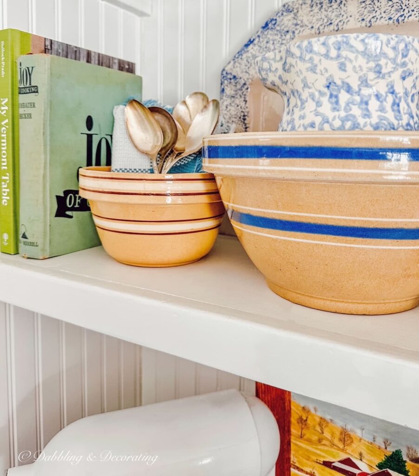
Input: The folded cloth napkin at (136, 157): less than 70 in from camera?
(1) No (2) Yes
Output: (2)
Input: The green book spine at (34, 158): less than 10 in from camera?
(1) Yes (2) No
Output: (2)
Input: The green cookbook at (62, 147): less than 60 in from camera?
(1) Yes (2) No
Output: (1)
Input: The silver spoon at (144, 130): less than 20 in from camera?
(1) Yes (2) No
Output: (2)
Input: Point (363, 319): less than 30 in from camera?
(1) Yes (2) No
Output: (1)
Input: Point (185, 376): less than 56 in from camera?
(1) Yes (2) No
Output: (1)
